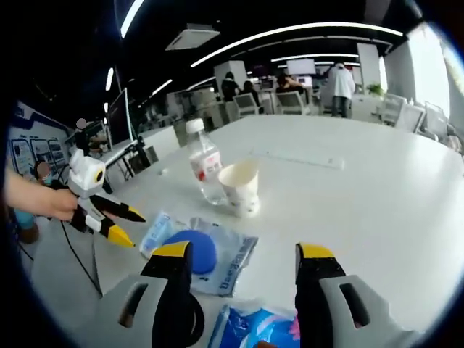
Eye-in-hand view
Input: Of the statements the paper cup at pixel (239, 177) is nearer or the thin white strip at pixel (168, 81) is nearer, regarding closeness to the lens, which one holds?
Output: the paper cup is nearer
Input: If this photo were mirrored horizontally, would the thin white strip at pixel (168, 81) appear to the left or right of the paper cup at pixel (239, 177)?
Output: right
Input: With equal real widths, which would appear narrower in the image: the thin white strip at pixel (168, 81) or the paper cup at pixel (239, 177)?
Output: the thin white strip
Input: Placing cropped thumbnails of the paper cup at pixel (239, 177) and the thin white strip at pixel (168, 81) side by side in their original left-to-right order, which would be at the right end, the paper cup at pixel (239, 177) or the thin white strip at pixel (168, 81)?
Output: the paper cup
